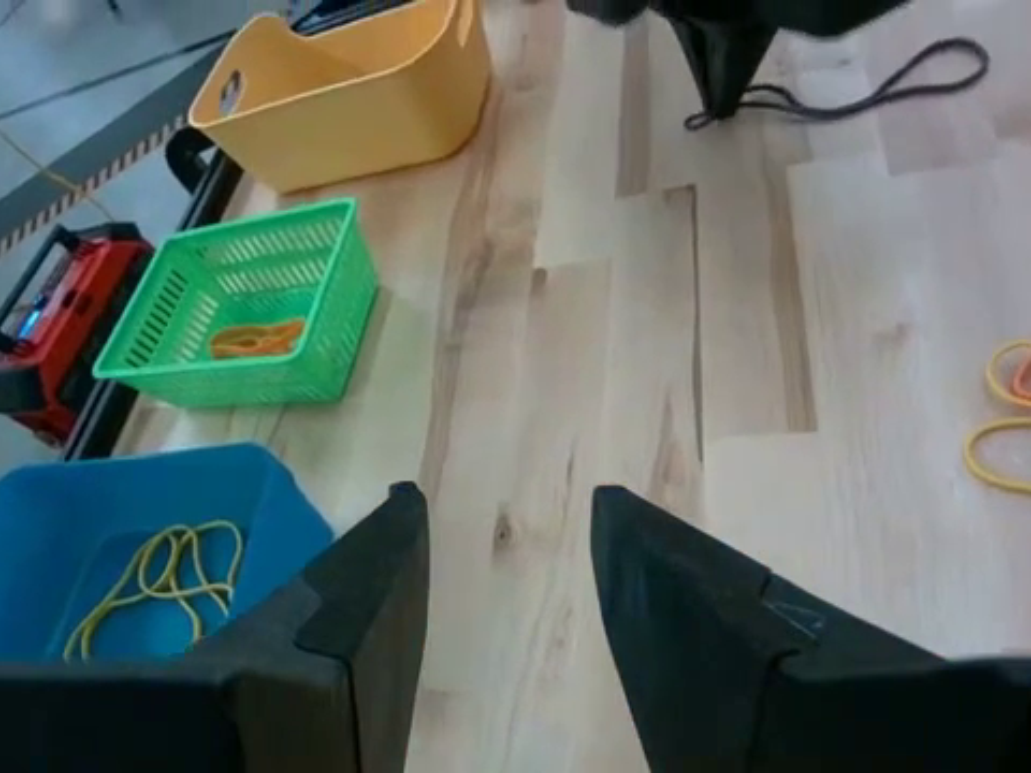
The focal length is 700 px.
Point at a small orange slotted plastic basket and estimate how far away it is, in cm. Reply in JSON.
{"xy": [349, 104], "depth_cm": 43.1}
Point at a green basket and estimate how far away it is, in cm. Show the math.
Position in the image: (263, 269)
Opposite edges: (126, 311), (373, 298)
Size in pixels = sqrt((373 - 126)^2 + (311 - 298)^2) = 247 px
Actual size: about 15.5 cm
Depth = focal length * actual size / size in pixels = 700 * 15.5 / 247 = 43.9 cm
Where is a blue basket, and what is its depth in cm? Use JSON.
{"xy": [71, 514], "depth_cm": 38.1}
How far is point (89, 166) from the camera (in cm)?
292.9
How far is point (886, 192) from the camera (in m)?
0.321
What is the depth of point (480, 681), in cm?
27.3
